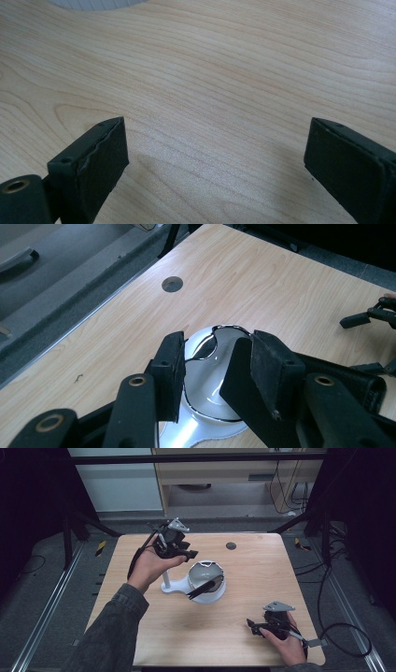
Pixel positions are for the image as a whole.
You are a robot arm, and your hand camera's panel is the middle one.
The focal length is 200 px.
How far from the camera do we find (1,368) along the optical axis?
3.561 ft

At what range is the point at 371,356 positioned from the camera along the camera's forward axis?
34.7 centimetres

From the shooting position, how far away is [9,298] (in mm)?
1299

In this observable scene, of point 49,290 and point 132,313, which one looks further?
point 49,290

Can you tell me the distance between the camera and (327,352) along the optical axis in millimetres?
358

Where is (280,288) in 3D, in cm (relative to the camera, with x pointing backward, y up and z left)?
(-43.3, 10.2, -17.7)

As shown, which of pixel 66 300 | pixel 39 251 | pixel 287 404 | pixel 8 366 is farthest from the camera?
pixel 39 251

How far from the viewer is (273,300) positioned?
16.53 inches

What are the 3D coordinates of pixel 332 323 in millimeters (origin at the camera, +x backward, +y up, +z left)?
(-384, 24, -257)

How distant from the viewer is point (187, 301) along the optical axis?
0.437m

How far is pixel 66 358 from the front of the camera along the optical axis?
0.393m

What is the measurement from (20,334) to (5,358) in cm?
14.4

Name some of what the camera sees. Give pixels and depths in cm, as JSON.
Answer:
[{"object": "bowl", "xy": [210, 368], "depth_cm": 33.7}]

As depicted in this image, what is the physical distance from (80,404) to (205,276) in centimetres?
35.8

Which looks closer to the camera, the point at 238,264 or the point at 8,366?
the point at 238,264

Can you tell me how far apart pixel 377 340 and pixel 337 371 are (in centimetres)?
31.5

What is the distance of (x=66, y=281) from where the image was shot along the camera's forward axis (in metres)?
1.333

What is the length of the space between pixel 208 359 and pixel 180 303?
0.159m
